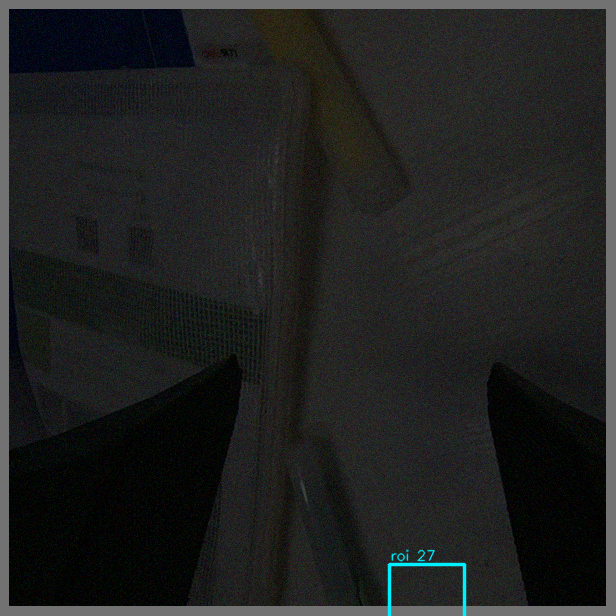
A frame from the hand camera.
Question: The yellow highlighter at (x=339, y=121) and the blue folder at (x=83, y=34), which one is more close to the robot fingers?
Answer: the yellow highlighter

